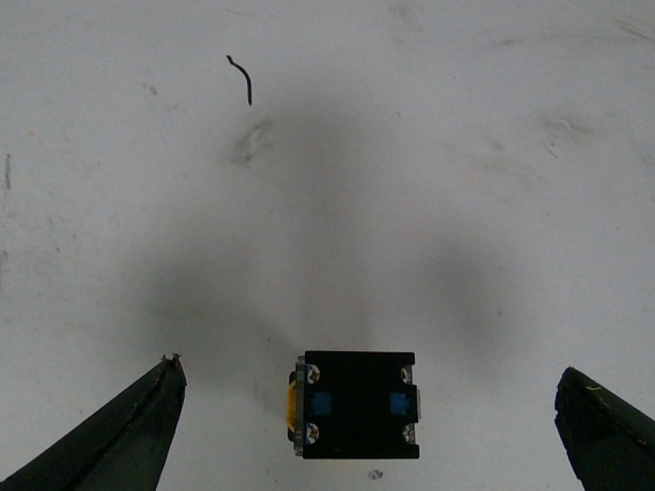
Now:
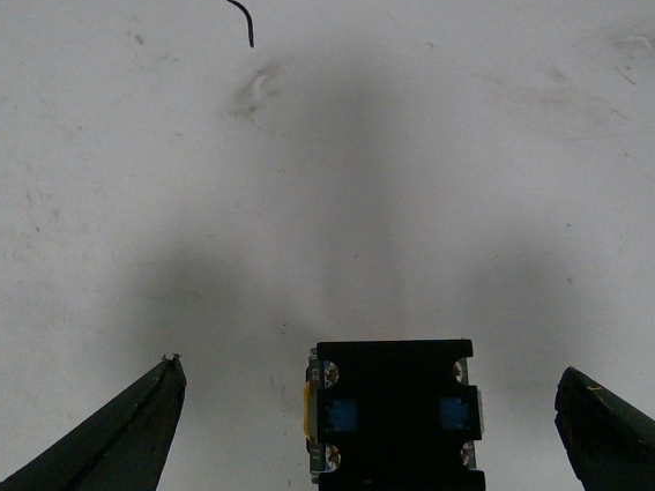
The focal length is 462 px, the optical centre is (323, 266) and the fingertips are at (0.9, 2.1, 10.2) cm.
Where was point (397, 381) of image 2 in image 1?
[361, 380]
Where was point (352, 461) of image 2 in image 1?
[327, 436]
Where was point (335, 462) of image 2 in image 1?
[314, 438]
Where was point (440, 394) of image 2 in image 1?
[390, 390]
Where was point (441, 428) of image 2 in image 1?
[390, 414]
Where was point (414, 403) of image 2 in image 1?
[372, 396]
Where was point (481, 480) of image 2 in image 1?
[416, 450]
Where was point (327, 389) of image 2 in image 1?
[311, 385]
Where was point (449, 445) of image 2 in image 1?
[396, 426]
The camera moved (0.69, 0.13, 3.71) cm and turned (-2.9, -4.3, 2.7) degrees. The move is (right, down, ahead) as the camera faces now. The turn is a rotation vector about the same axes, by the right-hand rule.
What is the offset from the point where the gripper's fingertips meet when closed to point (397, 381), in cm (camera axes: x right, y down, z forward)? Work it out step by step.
In image 1: (361, 380)
Lens distortion: small
With the camera's turn undone = (361, 380) rotated by (2.9, 4.3, -2.7) degrees = (400, 354)
Shift in y = 354 - 381 = -27 px
Pixels from centre = 354 - 266 = 88 px
Depth = (focal length × move down - pixels from centre × move ahead) / shift = (462 × 0.13 - 88 × 3.71) / (-27) = (60.06 - 326.48) / (-27) = -266.42 / (-27) = 9.9 cm
Right of the camera = (x - centre x) × depth / focal length = (397 - 323) × 9.9 / 462 = 1.6 cm
Down from the camera = (y - centre y) × depth / focal length = (381 - 266) × 9.9 / 462 = 2.5 cm
From the fingertips = (right, down, depth) - fingertips = (1.6, 2.5, 9.9) - (0.9, 2.1, 10.2) = (0.7, 0.4, -0.3) cm
Would the fingertips close on that exact spot? yes
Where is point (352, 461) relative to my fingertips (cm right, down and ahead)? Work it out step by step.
In image 1: (327, 436)
Lens distortion: small
With the camera's turn undone = (327, 436) rotated by (2.9, 4.3, -2.7) degrees = (369, 409)
Shift in y = 409 - 461 = -52 px
Pixels from centre = 409 - 266 = 143 px
Depth = (focal length × move down - pixels from centre × move ahead) / shift = (462 × 0.13 - 143 × 3.71) / (-52) = (60.06 - 530.53) / (-52) = -470.47 / (-52) = 9.0 cm
Right of the camera = (x - centre x) × depth / focal length = (352 - 323) × 9.0 / 462 = 0.6 cm
Down from the camera = (y - centre y) × depth / focal length = (461 - 266) × 9.0 / 462 = 3.8 cm
From the fingertips = (right, down, depth) - fingertips = (0.6, 3.8, 9.0) - (0.9, 2.1, 10.2) = (-0.3, 1.7, -1.2) cm
Would the fingertips close on that exact spot? yes
